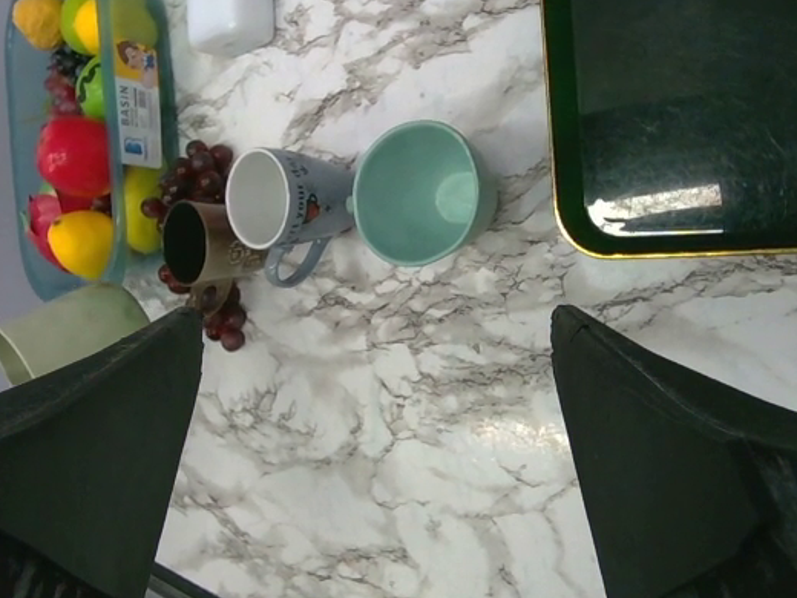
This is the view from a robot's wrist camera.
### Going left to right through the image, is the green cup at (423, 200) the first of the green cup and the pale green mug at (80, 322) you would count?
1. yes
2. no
2.

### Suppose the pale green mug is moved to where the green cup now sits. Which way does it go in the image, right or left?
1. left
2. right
2.

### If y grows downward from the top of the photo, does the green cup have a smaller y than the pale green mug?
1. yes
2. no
1.

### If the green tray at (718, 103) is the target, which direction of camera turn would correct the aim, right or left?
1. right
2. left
1.

